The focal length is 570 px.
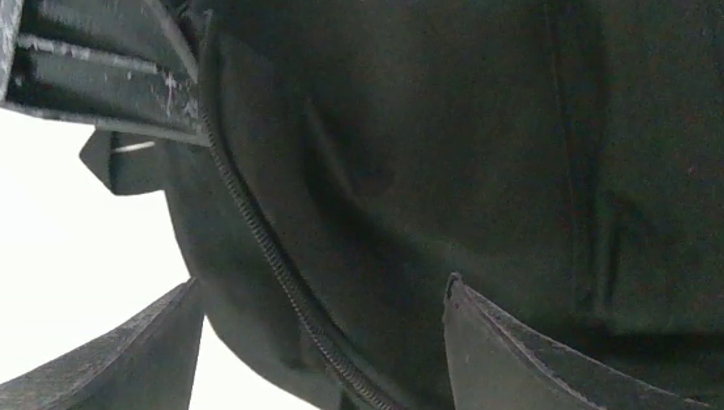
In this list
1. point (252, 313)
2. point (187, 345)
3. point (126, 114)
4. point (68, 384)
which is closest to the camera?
point (68, 384)

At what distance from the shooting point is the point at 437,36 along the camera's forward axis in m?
0.24

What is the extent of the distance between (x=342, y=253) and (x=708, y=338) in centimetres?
14.0

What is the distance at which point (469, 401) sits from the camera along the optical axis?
12.2 centimetres

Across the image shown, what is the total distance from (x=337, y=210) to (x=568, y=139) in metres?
0.10

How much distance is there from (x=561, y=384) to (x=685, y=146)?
0.17 meters

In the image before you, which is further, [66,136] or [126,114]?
[66,136]

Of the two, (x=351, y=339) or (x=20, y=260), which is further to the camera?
(x=20, y=260)

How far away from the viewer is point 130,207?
0.980 ft

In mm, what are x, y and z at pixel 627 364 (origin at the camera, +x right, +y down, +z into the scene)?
(100, 60, 215)

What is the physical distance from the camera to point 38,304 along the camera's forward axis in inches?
11.33

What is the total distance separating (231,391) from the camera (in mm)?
272

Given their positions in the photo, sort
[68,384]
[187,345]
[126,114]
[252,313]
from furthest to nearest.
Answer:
1. [252,313]
2. [126,114]
3. [187,345]
4. [68,384]

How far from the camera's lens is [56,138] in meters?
0.31

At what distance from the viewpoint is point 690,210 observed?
0.21 meters

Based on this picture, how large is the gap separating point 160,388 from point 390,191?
14.3cm

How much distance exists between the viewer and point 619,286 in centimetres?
21.7

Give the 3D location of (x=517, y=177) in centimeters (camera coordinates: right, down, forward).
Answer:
(6.2, -1.1, 23.1)

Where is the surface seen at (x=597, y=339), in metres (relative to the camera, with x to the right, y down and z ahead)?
(0.090, 0.052, 0.220)

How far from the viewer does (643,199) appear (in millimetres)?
218

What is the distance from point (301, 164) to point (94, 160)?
0.15 metres

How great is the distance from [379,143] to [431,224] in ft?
0.13

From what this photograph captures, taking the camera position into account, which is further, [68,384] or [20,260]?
[20,260]
